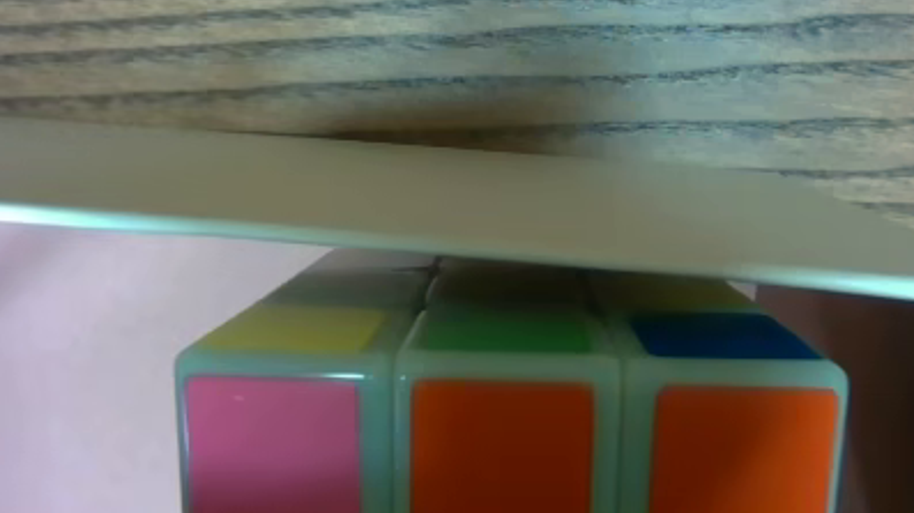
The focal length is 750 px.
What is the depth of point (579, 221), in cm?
8.1
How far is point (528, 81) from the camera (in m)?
0.153
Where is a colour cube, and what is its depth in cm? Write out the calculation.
Position in the image: (284, 376)
Endpoints: (179, 424), (393, 434)
Span in the image = √((393 − 179)² + (434 − 424)²) = 214 px
Physical span ≈ 1.8 cm
Distance from the camera = focal length × physical span / span in the image = 750 × 1.8 / 214 = 6.3 cm
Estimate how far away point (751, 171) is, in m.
0.154
